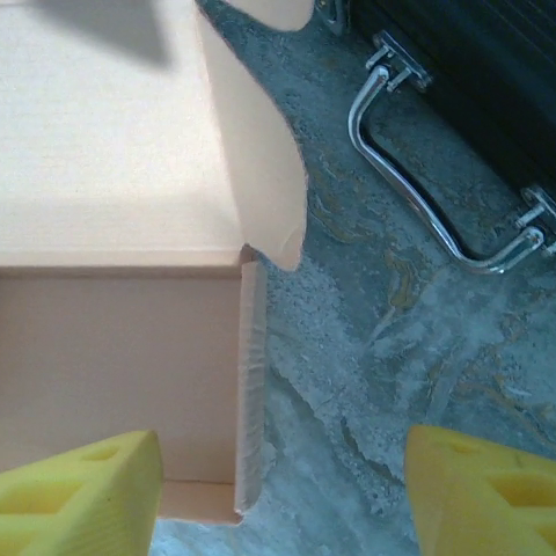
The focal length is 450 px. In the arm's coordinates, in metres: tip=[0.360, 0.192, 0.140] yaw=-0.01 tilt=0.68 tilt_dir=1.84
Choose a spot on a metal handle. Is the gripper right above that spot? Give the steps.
Metal handle: at (408, 189)
Going straight down, the gripper lands at: (338, 406)
Error right in the picture ≈ 0.038 m
Error up in the picture ≈ 0.097 m
Picture right, in the arm's axes = (cos(yaw), sin(yaw)) = (cos(-0.01), sin(-0.01)) = (1.000, -0.010)
Picture up, in the arm's axes = (-sin(yaw), cos(yaw)) = (0.010, 1.000)
Move = error right * picture right + error up * picture up = 0.038 * (1.000, -0.010) + 0.097 * (0.010, 1.000) = (0.039, 0.097) m
New position = tip + move = (0.360, 0.192) + (0.039, 0.097) = (0.399, 0.289) m
Distance to move = sqrt(0.039^2 + 0.097^2) = 0.105 m
Lined up (within 0.02 m)? 0.105 >= 0.02, so no
